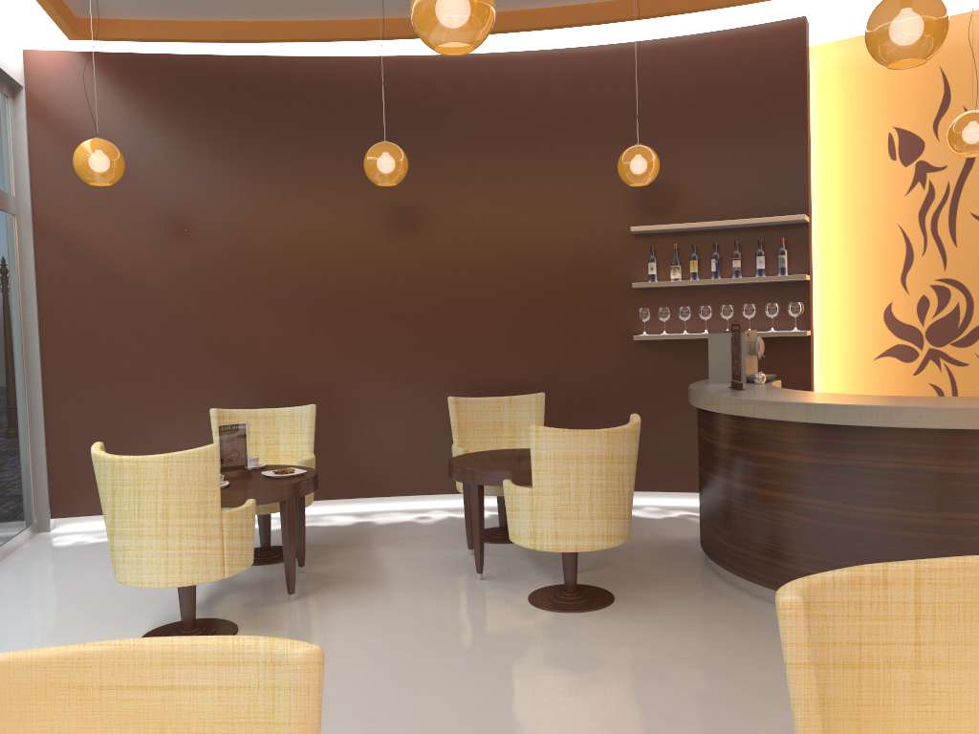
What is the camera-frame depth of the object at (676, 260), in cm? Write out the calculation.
Edge pixels: (675, 243), (676, 281)
Real size parallel to the image plane ≈ 30.5 cm
Size in pixels = √((676 − 675)² + (281 − 243)²) = 38 px
Focal length ≈ 850 px
Depth = focal length × real size / size in pixels = 850 × 30.5 / 38 = 682.2 cm
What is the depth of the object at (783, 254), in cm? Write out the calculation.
Edge pixels: (782, 237), (783, 276)
Real size parallel to the image plane ≈ 30.1 cm
Size in pixels = √((783 − 782)² + (276 − 237)²) = 39 px
Depth = focal length × real size / size in pixels = 850 × 30.1 / 39 = 656.0 cm
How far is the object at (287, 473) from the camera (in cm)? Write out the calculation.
Edge pixels: (263, 475), (305, 469)
Real size parallel to the image plane ≈ 25.3 cm
Size in pixels = √((305 − 263)² + (475 − 469)²) = 42 px
Depth = focal length × real size / size in pixels = 850 × 25.3 / 42 = 512.0 cm
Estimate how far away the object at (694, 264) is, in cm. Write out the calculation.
Edge pixels: (693, 243), (694, 280)
Real size parallel to the image plane ≈ 29.5 cm
Size in pixels = √((694 − 693)² + (280 − 243)²) = 37 px
Depth = focal length × real size / size in pixels = 850 × 29.5 / 37 = 677.7 cm
